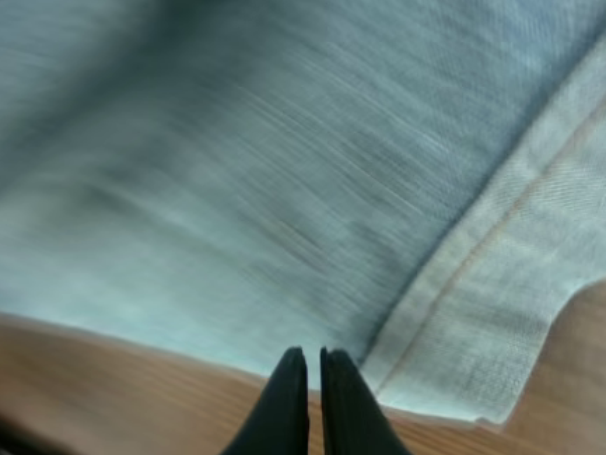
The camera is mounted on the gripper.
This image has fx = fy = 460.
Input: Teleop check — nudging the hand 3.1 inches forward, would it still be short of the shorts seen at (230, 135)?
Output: nope
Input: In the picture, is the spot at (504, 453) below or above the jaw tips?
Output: below
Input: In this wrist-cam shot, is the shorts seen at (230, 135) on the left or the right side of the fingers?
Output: left
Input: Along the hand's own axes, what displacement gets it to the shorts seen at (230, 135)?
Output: 1.0 inches to the left, 1.5 inches up, 1.8 inches forward
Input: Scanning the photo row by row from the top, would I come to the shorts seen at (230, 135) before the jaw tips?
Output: yep
